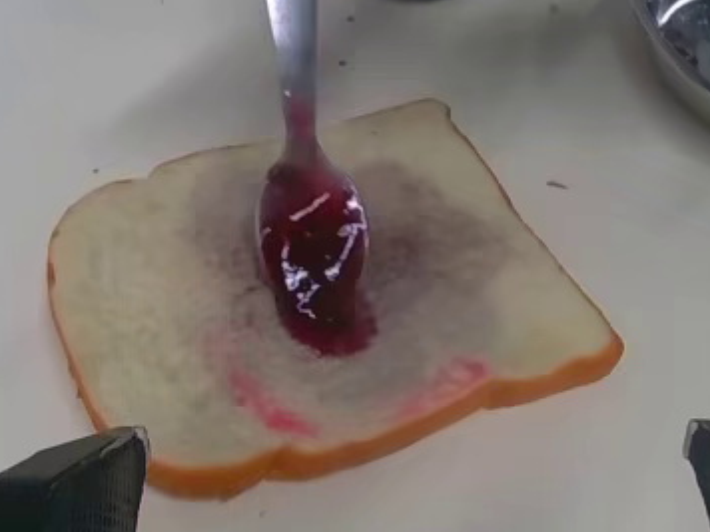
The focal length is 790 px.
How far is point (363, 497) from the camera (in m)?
0.184
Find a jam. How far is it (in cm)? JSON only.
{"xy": [312, 230], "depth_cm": 19.1}
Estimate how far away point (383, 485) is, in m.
0.187
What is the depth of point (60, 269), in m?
0.193
